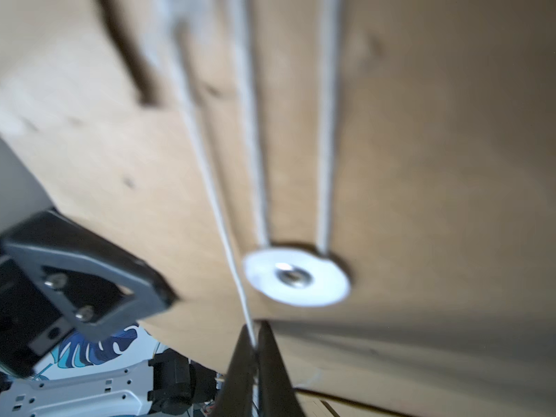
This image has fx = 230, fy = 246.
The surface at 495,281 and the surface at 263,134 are 5 centimeters apart.
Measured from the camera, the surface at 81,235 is 8 centimeters away.
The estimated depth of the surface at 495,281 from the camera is 5 centimeters.
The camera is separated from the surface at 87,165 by 5 centimeters.
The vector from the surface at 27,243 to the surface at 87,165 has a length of 7 centimeters.
